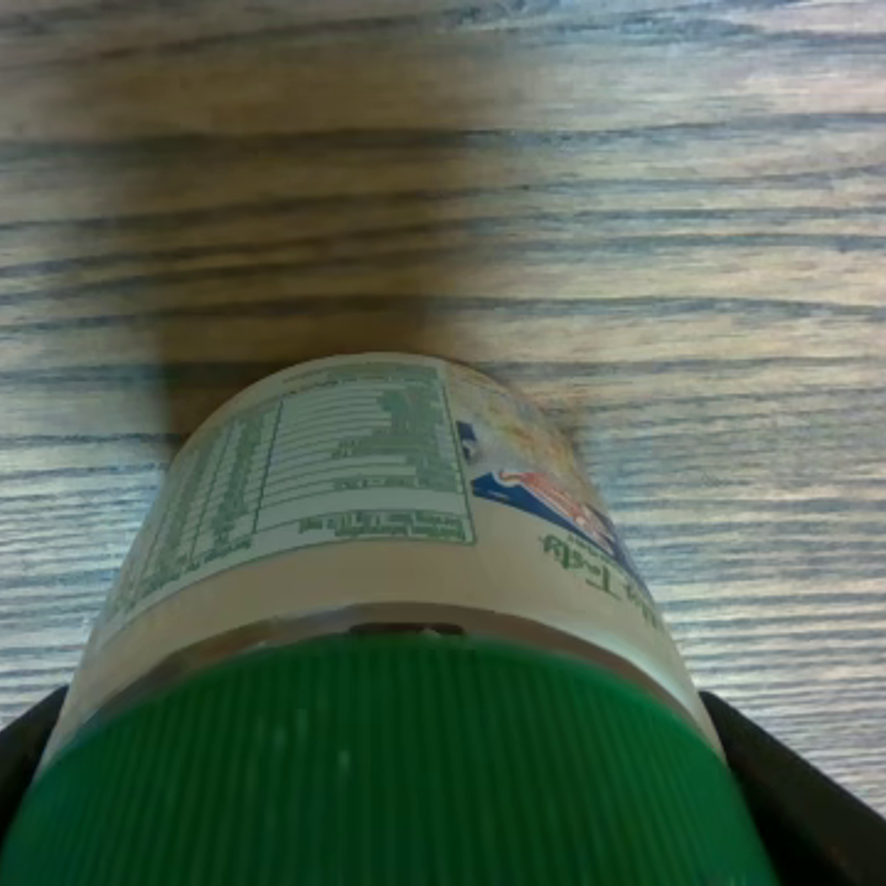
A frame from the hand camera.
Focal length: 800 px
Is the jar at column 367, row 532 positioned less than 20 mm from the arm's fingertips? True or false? false
